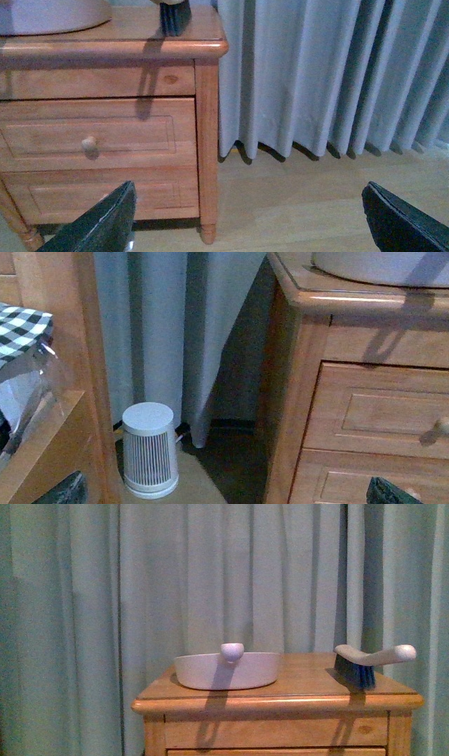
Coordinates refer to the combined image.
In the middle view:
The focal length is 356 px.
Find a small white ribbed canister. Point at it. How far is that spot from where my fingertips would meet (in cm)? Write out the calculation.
Where the fingertips would meet: at (226, 488), depth: about 10.2 cm
Small white ribbed canister: at (149, 449), depth: about 76.7 cm
Forward = object depth - fingertip depth = 76.7 - 10.2 = 66.5 cm
Right of the fingertips: about -10.7 cm
Down from the fingertips: about 5.7 cm
Total distance = sqrt(forward^2 + right^2 + down^2) = sqrt(66.5^2 + (-10.7)^2 + 5.7^2) = 67.6 cm
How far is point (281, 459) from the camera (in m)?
0.55
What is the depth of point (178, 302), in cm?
75.5
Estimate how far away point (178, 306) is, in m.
0.76
